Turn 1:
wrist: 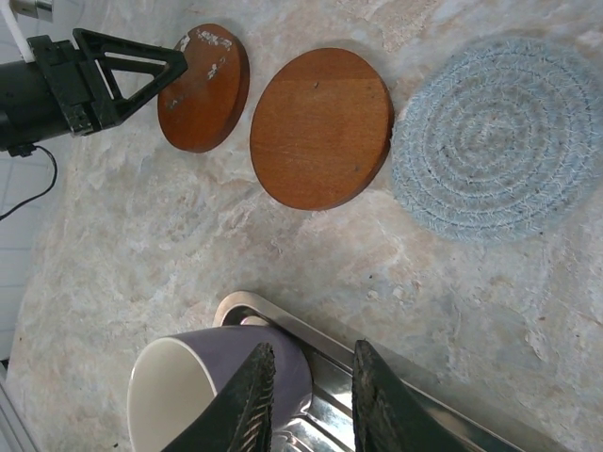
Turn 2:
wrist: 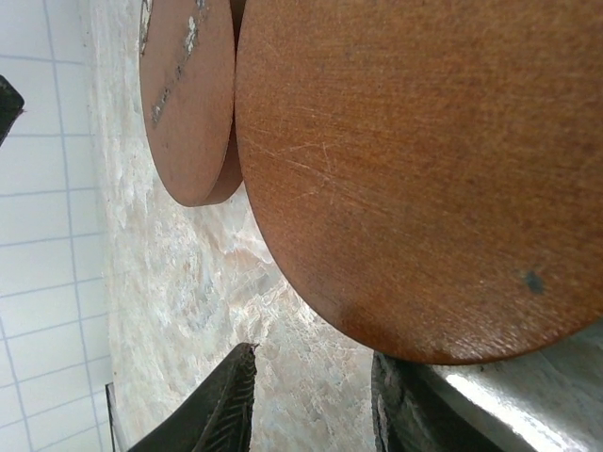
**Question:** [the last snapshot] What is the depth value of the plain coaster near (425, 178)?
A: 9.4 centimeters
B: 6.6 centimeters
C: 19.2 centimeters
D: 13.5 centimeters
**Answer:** B

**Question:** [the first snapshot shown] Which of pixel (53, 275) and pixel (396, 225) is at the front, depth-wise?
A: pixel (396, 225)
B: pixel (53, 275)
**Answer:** A

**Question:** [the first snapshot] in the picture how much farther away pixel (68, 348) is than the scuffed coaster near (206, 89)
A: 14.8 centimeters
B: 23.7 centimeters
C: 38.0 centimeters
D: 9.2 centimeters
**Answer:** A

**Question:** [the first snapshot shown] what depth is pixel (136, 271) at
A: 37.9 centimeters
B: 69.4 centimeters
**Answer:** A

